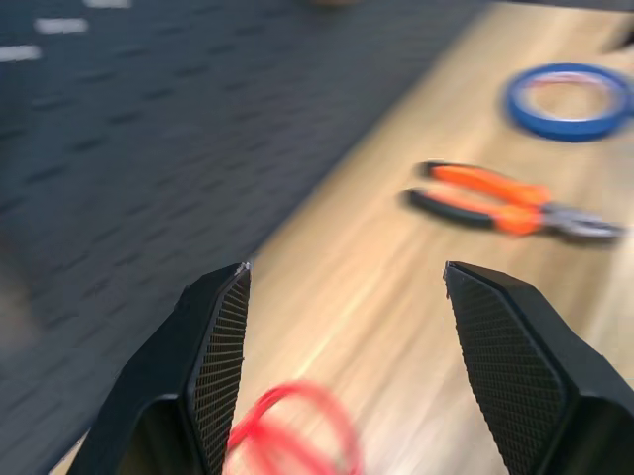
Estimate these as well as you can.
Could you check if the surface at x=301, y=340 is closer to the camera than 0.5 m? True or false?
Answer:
True
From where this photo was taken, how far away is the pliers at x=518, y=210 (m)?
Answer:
About 0.316 m
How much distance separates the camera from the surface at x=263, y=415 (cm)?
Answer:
About 26.6 cm
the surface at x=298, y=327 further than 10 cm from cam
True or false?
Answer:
True
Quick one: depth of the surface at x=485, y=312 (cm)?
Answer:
About 8.3 cm
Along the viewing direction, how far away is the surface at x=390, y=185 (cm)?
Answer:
About 37.8 cm
